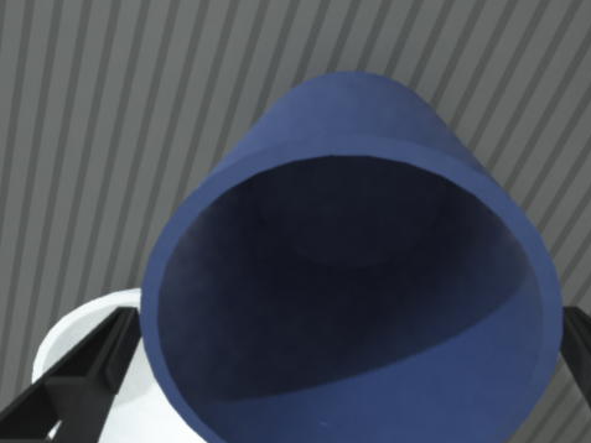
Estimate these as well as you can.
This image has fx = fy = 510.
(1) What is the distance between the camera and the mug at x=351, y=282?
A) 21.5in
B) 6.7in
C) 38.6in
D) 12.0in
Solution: B) 6.7in
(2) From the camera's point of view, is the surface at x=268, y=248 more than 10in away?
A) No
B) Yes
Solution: A) No
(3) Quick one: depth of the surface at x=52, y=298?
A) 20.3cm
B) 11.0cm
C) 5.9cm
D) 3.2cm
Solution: A) 20.3cm
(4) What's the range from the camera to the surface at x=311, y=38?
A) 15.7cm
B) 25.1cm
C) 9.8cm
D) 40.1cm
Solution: A) 15.7cm
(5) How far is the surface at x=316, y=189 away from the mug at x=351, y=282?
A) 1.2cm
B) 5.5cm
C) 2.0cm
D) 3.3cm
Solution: D) 3.3cm
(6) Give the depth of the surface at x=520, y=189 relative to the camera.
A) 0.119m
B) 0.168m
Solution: B) 0.168m
